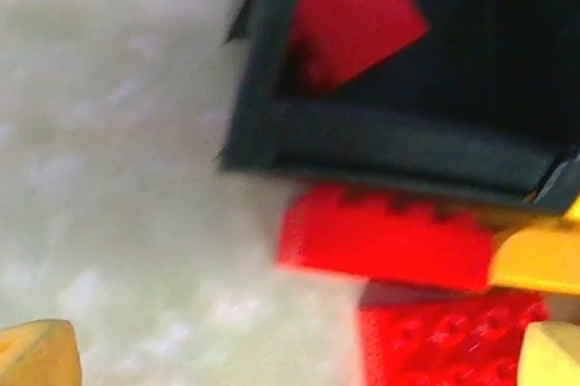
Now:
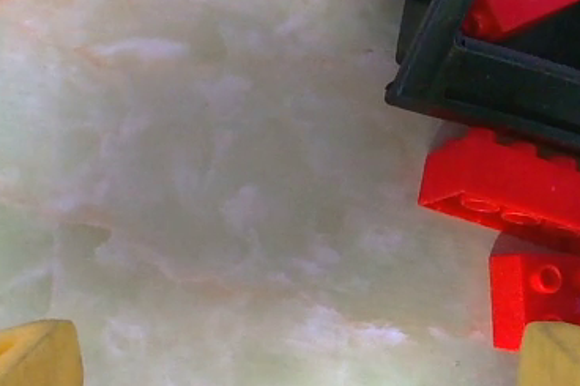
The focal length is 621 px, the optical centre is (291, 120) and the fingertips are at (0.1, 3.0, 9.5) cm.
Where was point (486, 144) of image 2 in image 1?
[332, 202]
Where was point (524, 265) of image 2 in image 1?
[386, 317]
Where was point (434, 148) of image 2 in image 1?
[289, 204]
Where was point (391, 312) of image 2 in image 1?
[253, 382]
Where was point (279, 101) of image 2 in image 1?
[117, 175]
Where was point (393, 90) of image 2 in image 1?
[224, 158]
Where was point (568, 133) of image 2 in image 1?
[417, 180]
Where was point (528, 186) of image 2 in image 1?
[378, 241]
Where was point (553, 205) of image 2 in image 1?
[406, 257]
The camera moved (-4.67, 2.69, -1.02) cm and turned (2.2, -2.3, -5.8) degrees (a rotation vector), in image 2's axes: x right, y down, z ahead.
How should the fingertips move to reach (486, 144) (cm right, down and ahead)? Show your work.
Same point in image 1: (332, 202)
Lens distortion: small
With the camera's turn undone = (332, 202) rotated by (-2.2, 2.3, 5.8) degrees = (348, 232)
Shift in x = 348 - 486 = -138 px
Pixels from centre = 348 - 291 = 57 px
Depth = (focal length * move right - pixels from centre * move ahead) / shift = (621 * (-4.67) - 57 * (-1.02)) / (-138) = (-2900.07 - (-58.14)) / (-138) = -2841.93 / (-138) = 20.6 cm
Right of the camera = (x - centre x) * depth / focal length = (486 - 291) * 20.6 / 621 = 6.5 cm
Down from the camera = (y - centre y) * depth / focal length = (144 - 120) * 20.6 / 621 = 0.8 cm
From the fingertips = (right, down, depth) - fingertips = (6.5, 0.8, 20.6) - (0.1, 3.0, 9.5) = (6.4, -2.2, 11.1) cm
Would closing now pinch that exact spot? no
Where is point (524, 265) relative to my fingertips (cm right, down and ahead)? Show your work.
Same point in image 1: (386, 317)
Lens distortion: small
With the camera's turn undone = (386, 317) rotated by (-2.2, 2.3, 5.8) degrees = (391, 355)
Shift in x = 391 - 524 = -133 px
Pixels from centre = 391 - 291 = 100 px
Depth = (focal length * move right - pixels from centre * move ahead) / shift = (621 * (-4.67) - 100 * (-1.02)) / (-133) = (-2900.07 - (-102)) / (-133) = -2798.07 / (-133) = 21.0 cm
Right of the camera = (x - centre x) * depth / focal length = (524 - 291) * 21.0 / 621 = 7.9 cm
Down from the camera = (y - centre y) * depth / focal length = (265 - 120) * 21.0 / 621 = 4.9 cm
From the fingertips = (right, down, depth) - fingertips = (7.9, 4.9, 21.0) - (0.1, 3.0, 9.5) = (7.8, 1.9, 11.5) cm
Would closing now pinch that exact spot? no
